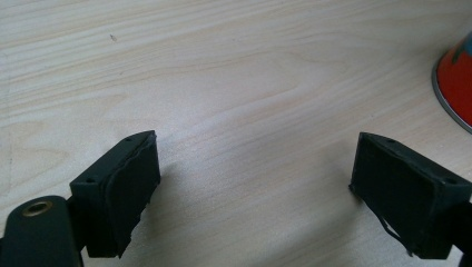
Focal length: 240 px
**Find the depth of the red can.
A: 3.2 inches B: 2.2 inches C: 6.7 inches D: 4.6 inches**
D: 4.6 inches

